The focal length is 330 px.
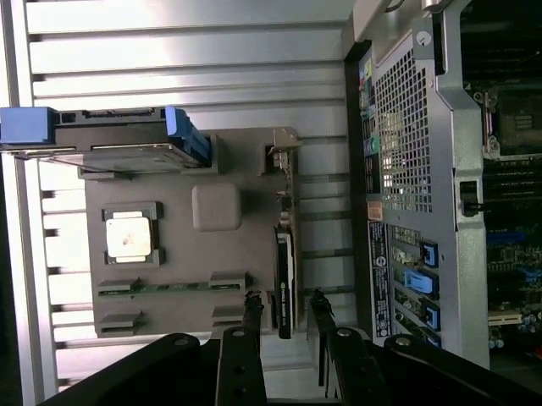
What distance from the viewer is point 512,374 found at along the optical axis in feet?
1.014

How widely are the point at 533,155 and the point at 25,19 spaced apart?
0.536 metres

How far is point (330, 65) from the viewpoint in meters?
0.346

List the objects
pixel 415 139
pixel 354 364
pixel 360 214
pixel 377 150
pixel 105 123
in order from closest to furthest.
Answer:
pixel 354 364, pixel 105 123, pixel 415 139, pixel 377 150, pixel 360 214

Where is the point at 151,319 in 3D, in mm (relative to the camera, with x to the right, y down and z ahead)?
(-123, 117, 343)

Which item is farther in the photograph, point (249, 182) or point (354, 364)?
point (249, 182)

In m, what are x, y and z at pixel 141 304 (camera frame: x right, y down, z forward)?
(-0.132, 0.101, 0.342)

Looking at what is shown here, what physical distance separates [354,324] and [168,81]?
0.323 metres

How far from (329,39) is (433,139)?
19.9 cm

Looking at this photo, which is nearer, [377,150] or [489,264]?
[377,150]

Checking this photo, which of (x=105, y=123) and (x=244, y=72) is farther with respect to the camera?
(x=244, y=72)

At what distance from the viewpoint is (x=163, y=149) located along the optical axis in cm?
20.2

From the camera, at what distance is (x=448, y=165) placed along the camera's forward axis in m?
0.188

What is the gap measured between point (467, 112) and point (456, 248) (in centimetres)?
7.5

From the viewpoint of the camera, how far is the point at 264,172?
31.4 centimetres

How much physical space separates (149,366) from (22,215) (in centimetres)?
34.6

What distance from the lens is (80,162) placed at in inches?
9.33

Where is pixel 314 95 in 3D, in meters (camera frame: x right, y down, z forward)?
(0.046, -0.117, 0.348)

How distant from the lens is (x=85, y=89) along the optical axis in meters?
0.342

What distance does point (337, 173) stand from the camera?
0.352 meters

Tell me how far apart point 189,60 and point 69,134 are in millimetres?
191

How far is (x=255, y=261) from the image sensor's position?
348 millimetres

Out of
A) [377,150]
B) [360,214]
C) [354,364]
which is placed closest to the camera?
[354,364]
